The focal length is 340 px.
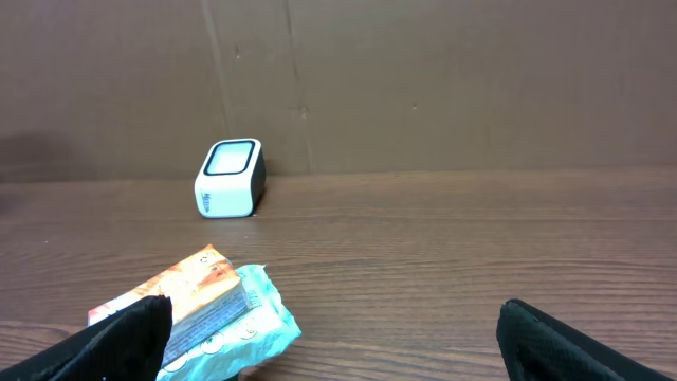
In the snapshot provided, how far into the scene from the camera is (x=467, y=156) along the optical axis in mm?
589

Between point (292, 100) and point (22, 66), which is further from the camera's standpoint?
point (22, 66)

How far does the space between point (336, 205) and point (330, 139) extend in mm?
143

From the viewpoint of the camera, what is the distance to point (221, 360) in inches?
7.50

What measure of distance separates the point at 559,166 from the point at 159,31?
0.716 meters

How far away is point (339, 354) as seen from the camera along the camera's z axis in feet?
0.968

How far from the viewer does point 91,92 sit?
66.3 cm

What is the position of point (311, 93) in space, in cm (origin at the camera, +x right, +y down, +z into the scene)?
(-4.1, -16.3, 58.6)

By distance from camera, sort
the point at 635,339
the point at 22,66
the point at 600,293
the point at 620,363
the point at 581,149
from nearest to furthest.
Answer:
the point at 620,363, the point at 635,339, the point at 600,293, the point at 581,149, the point at 22,66

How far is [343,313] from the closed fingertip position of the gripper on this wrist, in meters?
0.256

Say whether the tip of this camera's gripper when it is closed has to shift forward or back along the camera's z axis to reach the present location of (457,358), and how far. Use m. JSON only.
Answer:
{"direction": "forward", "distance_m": 0.185}

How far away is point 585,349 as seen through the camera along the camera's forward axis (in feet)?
0.212

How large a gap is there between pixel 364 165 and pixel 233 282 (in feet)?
1.501

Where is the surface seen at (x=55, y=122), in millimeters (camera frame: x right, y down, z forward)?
(-584, -140, 709)

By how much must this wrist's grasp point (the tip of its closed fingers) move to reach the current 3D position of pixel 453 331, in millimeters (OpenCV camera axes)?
(105, 92, 209)

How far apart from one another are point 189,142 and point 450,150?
489 mm

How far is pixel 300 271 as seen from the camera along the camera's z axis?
0.400 m

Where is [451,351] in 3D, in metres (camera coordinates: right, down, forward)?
(0.097, 0.136, 0.285)

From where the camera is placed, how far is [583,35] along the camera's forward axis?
0.482 metres

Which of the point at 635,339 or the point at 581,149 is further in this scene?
the point at 581,149

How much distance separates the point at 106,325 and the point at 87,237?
22.00 inches

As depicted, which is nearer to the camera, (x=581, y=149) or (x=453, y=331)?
(x=453, y=331)

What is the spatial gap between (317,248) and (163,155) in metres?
0.439

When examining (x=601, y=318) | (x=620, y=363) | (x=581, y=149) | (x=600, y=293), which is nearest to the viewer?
(x=620, y=363)

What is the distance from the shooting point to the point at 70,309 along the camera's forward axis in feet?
1.237

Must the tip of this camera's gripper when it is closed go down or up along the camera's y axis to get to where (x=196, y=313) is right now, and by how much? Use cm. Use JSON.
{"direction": "down", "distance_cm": 3.1}

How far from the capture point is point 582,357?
0.209ft
